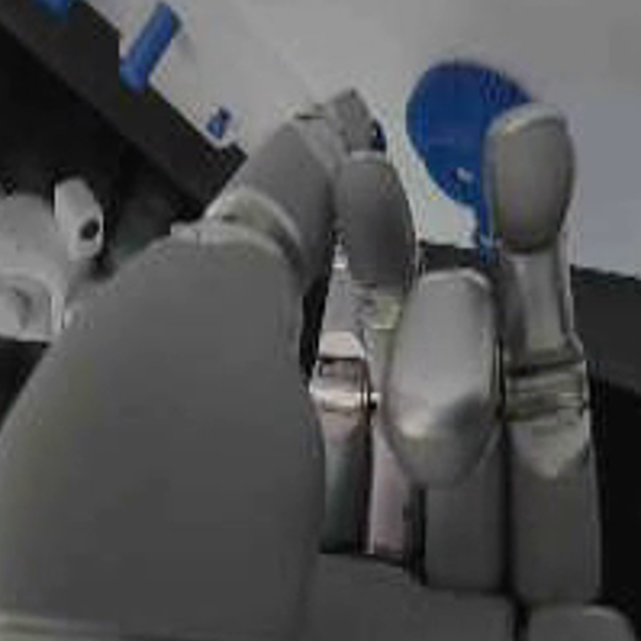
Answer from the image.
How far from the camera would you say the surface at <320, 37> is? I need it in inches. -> Approximately 6.8 inches.
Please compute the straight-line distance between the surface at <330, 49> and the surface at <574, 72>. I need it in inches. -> Approximately 4.1 inches.
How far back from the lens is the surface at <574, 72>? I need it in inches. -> Approximately 4.5 inches.
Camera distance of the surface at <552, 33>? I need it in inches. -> Approximately 4.3 inches.
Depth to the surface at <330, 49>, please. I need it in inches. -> Approximately 7.0 inches.
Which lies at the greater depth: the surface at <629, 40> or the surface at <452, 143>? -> The surface at <452, 143>.
